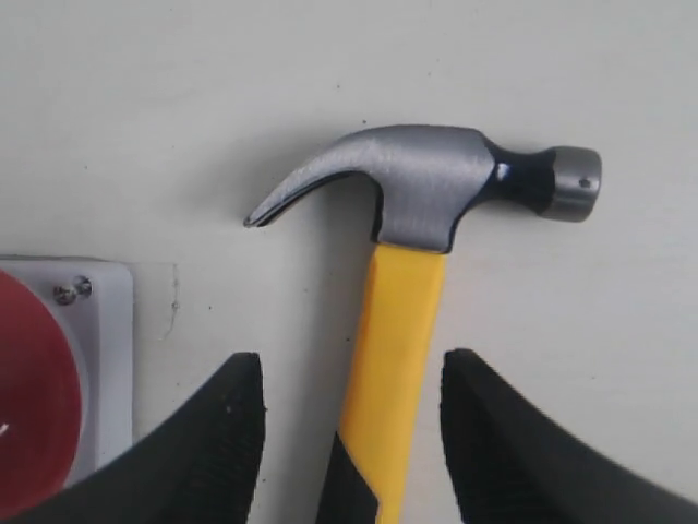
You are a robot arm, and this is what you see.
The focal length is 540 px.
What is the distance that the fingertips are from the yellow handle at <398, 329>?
My estimate: 5.6 centimetres.
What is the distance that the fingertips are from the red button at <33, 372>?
My estimate: 10.8 centimetres.
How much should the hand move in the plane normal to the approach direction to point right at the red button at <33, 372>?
Go 9.7 centimetres left and 2.2 centimetres down.
